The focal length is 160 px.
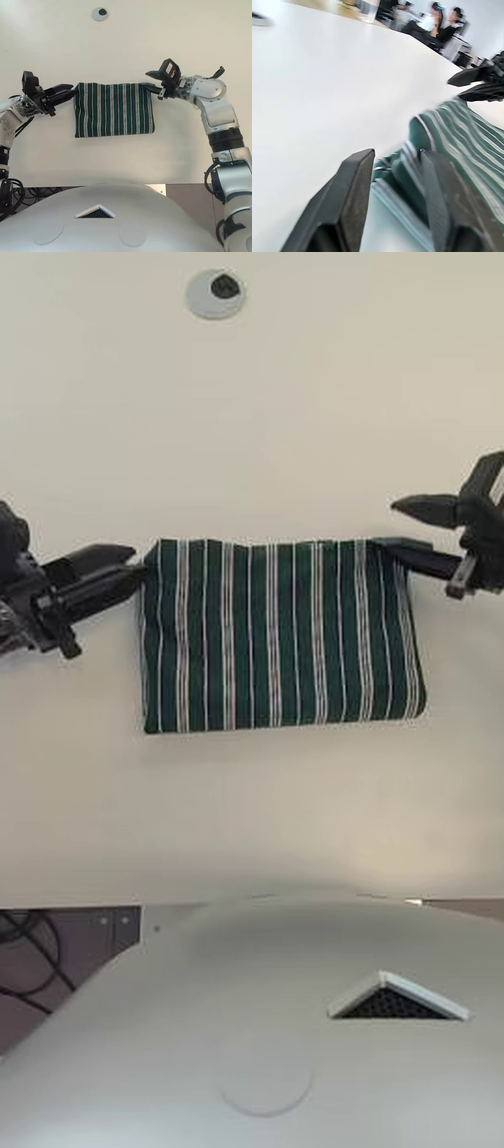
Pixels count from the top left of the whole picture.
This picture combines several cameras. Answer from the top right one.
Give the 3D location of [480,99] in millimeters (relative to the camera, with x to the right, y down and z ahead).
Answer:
(180, -47, 270)

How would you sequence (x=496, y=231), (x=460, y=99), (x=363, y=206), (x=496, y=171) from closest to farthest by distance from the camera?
(x=496, y=231), (x=363, y=206), (x=496, y=171), (x=460, y=99)

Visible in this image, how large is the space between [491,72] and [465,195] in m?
0.28

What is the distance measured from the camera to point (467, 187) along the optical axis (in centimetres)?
6.0

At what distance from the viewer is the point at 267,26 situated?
0.28 metres

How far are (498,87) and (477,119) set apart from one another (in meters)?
0.06

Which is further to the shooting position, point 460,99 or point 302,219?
point 460,99

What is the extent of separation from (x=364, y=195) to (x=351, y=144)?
0.08 metres

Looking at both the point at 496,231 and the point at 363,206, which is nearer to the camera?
the point at 496,231

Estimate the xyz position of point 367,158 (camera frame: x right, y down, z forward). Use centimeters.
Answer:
(-0.5, 1.7, 8.2)

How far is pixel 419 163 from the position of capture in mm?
97

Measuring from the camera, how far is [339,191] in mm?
61

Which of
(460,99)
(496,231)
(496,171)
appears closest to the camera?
(496,231)

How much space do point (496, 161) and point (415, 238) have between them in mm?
179

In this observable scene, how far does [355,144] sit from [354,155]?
0.231ft

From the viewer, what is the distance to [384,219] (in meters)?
0.10

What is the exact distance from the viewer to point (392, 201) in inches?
4.07

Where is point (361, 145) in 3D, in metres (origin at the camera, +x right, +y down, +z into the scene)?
(-0.016, 0.019, 0.155)

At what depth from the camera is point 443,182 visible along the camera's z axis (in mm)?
62

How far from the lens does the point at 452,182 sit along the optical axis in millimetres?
61

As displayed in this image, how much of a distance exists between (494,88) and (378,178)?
26.6 centimetres

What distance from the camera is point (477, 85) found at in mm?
262

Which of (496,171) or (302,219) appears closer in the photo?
(302,219)
